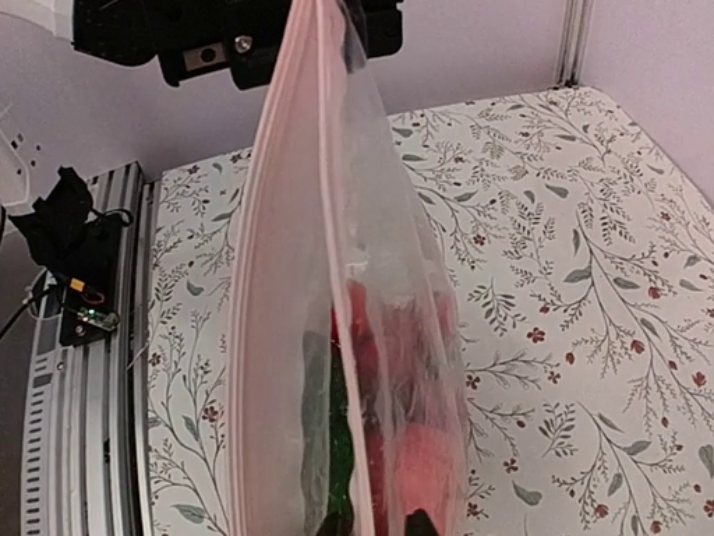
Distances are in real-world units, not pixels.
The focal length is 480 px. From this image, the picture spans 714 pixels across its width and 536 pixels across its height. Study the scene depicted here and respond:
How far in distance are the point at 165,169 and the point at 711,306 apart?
77.3 centimetres

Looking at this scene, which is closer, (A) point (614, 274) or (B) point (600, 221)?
(A) point (614, 274)

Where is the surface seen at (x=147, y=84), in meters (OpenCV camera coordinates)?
(-0.296, -0.259, 0.593)

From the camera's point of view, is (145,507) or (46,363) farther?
(46,363)

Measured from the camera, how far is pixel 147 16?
0.15 metres

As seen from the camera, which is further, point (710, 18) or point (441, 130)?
point (441, 130)

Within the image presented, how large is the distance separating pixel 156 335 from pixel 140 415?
0.293 ft

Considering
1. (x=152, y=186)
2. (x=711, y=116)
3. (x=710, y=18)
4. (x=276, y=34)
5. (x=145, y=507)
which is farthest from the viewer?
(x=152, y=186)

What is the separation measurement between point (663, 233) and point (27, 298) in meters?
0.80

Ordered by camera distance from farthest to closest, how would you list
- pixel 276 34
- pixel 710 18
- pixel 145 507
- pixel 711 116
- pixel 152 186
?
pixel 152 186 > pixel 711 116 > pixel 710 18 > pixel 145 507 > pixel 276 34

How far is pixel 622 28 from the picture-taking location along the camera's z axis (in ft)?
1.88

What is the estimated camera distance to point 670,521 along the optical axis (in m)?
0.29

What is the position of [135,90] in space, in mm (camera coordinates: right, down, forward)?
(-314, -253, 595)

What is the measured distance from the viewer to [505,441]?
364mm

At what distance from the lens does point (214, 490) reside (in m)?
0.36

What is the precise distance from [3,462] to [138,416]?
0.18 m

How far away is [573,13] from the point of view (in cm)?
63.7

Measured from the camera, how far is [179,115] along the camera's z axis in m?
0.65

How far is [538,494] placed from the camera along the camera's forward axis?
0.33 meters

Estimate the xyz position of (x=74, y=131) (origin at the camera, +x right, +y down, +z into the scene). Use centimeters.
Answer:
(-42.3, -20.6, 60.8)

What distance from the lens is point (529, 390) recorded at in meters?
0.39

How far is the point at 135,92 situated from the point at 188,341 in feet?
1.25
